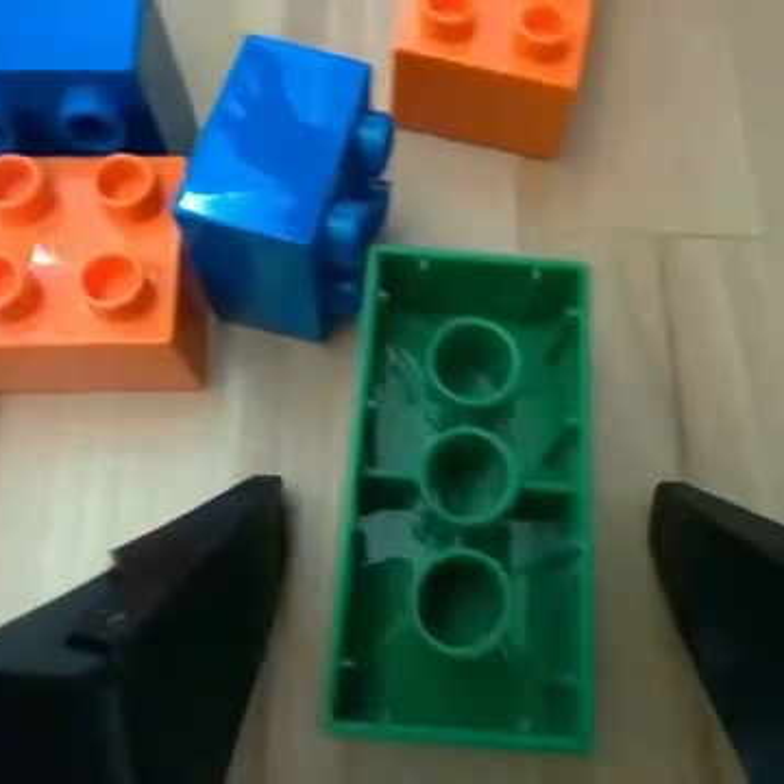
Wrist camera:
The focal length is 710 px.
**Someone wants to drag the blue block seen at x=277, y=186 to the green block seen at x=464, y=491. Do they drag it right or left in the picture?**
right

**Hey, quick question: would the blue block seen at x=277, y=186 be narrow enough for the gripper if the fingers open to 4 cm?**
Yes.

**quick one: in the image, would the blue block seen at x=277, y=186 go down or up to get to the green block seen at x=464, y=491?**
down

